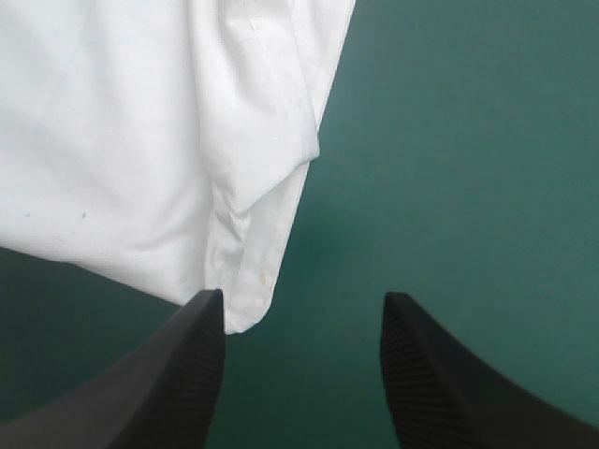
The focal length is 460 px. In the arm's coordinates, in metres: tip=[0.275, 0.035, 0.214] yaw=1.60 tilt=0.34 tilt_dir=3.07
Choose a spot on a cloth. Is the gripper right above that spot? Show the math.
Cloth: at (161, 119)
Spot straight below the gripper: (291, 256)
Offset right in the image ≈ -0.070 m
Offset up in the image ≈ 0.072 m
Image right, in the arm's axes = (cos(yaw), sin(yaw)) = (cos(1.60), sin(1.60)) = (-0.029, 1.000)
Image up, in the arm's axes = (-sin(yaw), cos(yaw)) = (-1.000, -0.029)
Move = offset right × image right + offset up × image up = -0.070 × (-0.029, 1.000) + 0.072 × (-1.000, -0.029) = (-0.070, -0.072) m
New position = tip + move = (0.275, 0.035) + (-0.070, -0.072) = (0.205, -0.037) m
Length of the move = √((-0.070)² + (-0.072)²) = 0.100 m
Lined up (within 0.02 m)? 0.100 ≥ 0.02, so no
